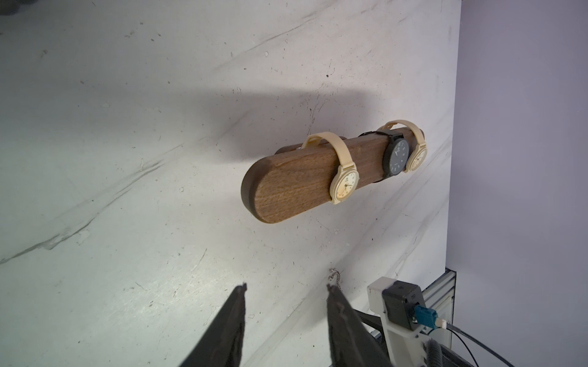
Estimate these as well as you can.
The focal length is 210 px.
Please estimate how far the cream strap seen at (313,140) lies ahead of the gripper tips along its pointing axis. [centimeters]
~13.8 cm
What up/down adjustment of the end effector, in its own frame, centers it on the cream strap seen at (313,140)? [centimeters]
Up by 2.9 cm
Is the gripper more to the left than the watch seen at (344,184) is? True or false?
True
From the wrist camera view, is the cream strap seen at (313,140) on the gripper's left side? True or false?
False
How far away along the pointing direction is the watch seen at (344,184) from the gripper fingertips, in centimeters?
~10.4 cm
